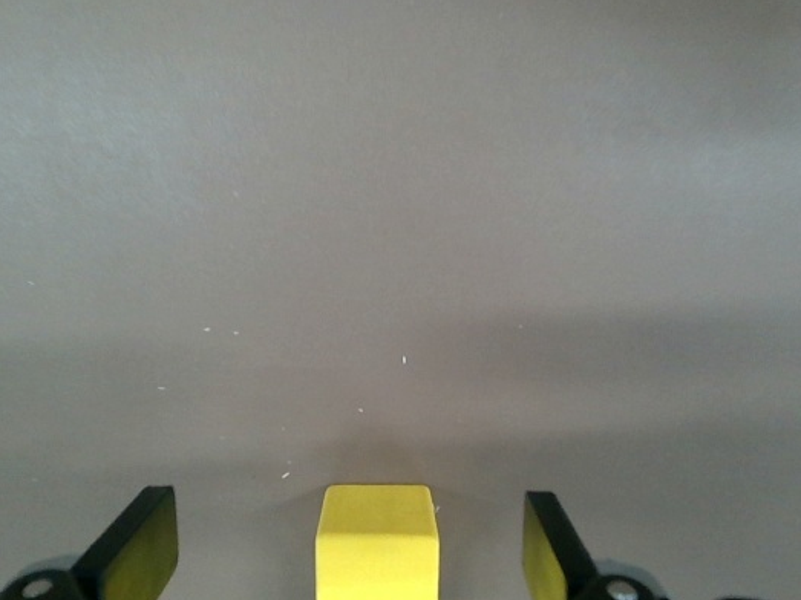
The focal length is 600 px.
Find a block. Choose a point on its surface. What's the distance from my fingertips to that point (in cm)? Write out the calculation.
Where the fingertips would meet: at (355, 505), depth ≈ 16.4 cm
Block: at (377, 562), depth ≈ 23.3 cm
Ahead = object depth − fingertip depth = 23.3 − 16.4 = 6.9 cm
Right of the fingertips ≈ 0.4 cm
Down from the fingertips ≈ 4.8 cm
Straight-line distance = √(ahead² + right² + down²) = √(6.9² + 0.4² + 4.8²) = 8.4 cm
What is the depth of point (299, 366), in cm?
27.2
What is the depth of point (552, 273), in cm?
27.0
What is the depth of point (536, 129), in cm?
26.2
